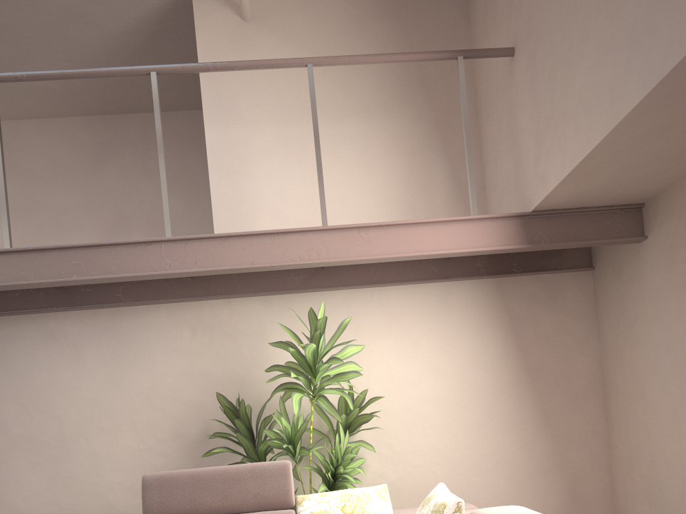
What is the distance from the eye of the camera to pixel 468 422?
4153 millimetres

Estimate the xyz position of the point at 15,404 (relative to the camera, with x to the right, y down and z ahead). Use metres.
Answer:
(-2.15, 0.94, 4.05)

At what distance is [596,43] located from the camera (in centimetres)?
300

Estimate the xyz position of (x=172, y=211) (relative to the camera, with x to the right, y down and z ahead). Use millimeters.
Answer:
(-1624, -411, 6345)

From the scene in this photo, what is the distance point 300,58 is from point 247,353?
5.82 feet

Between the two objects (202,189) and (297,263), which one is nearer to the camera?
(297,263)

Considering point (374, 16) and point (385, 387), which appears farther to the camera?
point (374, 16)

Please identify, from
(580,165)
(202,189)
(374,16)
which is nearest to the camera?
(580,165)

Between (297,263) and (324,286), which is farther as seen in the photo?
(324,286)

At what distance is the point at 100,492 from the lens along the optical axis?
3.92 metres

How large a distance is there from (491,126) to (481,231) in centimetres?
105

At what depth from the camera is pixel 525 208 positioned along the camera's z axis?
12.7 feet

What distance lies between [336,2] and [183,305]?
94.1 inches

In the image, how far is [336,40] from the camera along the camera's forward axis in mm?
4923

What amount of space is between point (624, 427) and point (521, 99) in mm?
2133

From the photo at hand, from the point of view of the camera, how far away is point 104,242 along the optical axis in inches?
142

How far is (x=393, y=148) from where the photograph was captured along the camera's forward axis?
15.6 feet

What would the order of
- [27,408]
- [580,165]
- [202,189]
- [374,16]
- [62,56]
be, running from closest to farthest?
[580,165]
[27,408]
[374,16]
[62,56]
[202,189]

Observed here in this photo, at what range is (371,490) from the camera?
122 inches

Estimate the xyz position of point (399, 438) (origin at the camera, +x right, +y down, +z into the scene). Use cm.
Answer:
(38, 120, 410)

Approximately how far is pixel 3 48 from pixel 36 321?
242 centimetres

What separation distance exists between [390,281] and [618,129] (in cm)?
188

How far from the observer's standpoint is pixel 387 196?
15.2 feet
